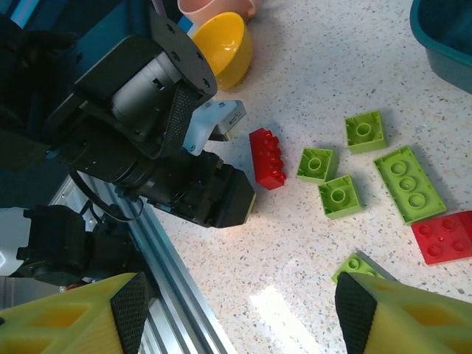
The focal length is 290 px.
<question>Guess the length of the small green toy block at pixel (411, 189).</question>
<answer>Maybe 6.4 centimetres.</answer>
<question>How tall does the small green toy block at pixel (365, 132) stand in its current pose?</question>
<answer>I'd say 2.3 centimetres.</answer>
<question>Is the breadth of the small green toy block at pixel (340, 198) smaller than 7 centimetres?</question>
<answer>yes</answer>
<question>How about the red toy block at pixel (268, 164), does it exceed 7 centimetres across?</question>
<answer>no</answer>
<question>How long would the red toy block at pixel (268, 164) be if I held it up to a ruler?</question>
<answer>6.9 centimetres end to end.</answer>
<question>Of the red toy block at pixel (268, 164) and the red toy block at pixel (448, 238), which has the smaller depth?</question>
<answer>The red toy block at pixel (448, 238) is the nearer one.</answer>
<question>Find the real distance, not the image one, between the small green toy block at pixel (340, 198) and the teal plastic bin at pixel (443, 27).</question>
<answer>Roughly 18.1 centimetres.</answer>
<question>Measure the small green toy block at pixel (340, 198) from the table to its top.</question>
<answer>It stands 2.5 centimetres high.</answer>
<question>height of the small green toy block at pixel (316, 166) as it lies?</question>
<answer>Its top is 2.4 centimetres up.</answer>
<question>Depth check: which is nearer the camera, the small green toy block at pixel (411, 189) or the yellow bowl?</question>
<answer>I'd say the small green toy block.</answer>
